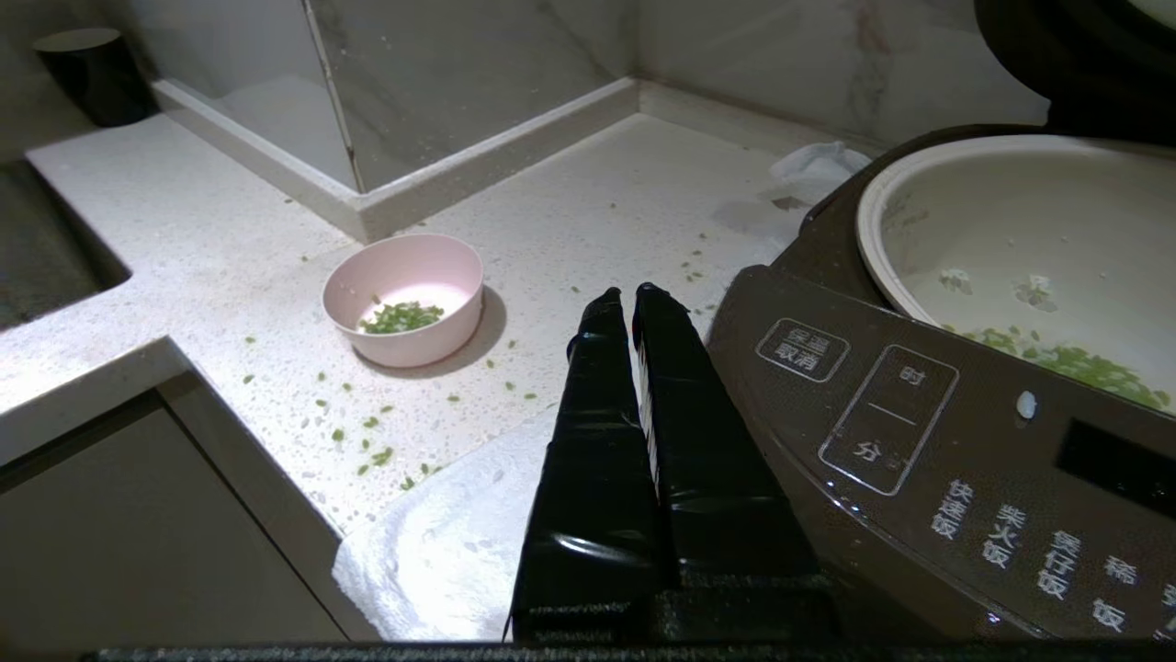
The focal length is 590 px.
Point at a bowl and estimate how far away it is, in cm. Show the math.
Position in the image: (414, 268)
Endpoints: (322, 301), (481, 301)
Size in pixels = 481 − 322 = 159 px
Actual size ≈ 12.0 cm
Distance from the camera = focal length × actual size ÷ size in pixels = 590 × 12.0 ÷ 159 = 44.5 cm
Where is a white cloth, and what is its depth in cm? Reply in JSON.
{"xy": [426, 566], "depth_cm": 31.5}
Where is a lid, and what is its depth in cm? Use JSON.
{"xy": [1088, 49], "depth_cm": 29.4}
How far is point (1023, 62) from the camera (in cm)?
32.0
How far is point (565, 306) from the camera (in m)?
0.478
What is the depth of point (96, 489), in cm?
48.8
